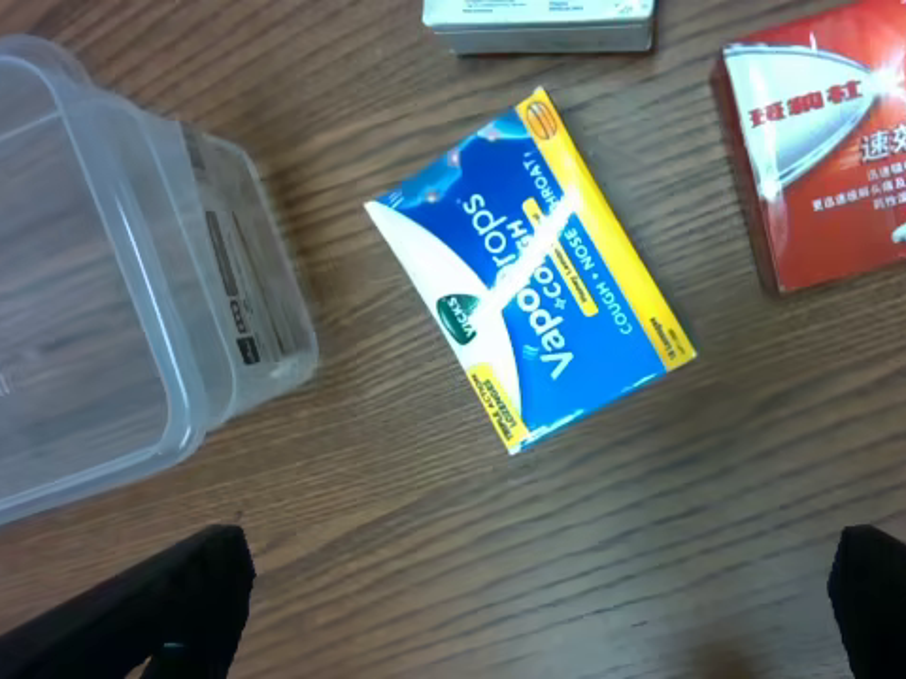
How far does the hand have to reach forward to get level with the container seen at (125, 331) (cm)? 19.5
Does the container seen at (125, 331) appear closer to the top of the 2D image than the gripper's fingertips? yes
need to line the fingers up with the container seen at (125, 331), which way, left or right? left
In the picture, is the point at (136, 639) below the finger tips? yes
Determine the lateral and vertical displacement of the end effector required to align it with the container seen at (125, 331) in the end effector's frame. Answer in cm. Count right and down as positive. (-19.8, 4.8)
